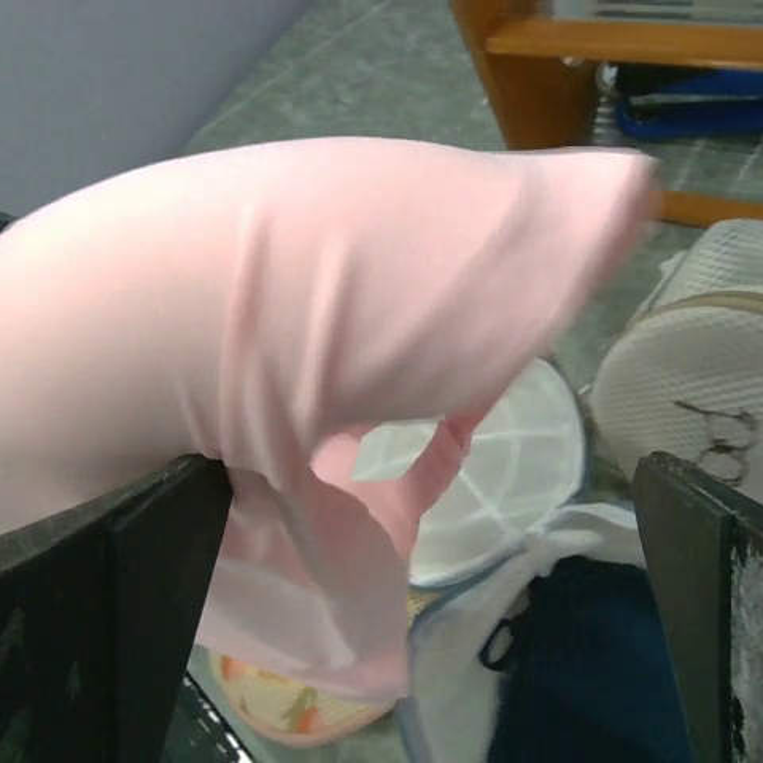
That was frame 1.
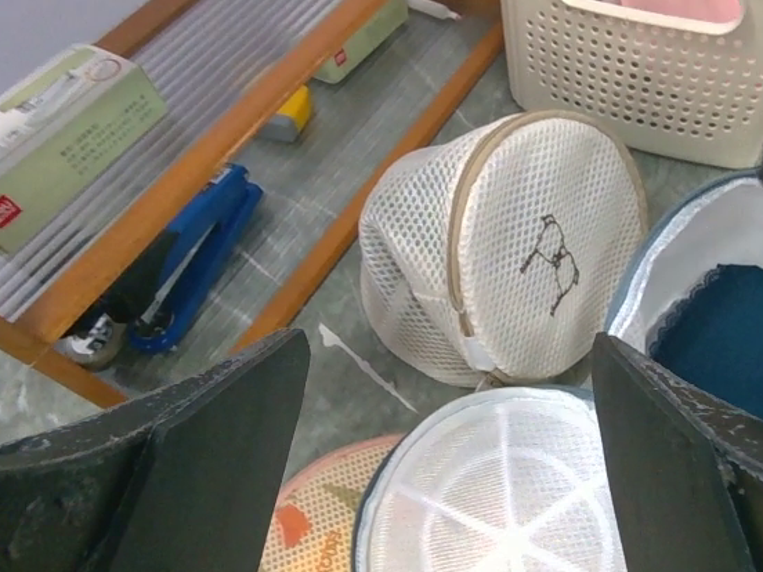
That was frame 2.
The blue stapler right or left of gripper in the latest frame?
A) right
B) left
B
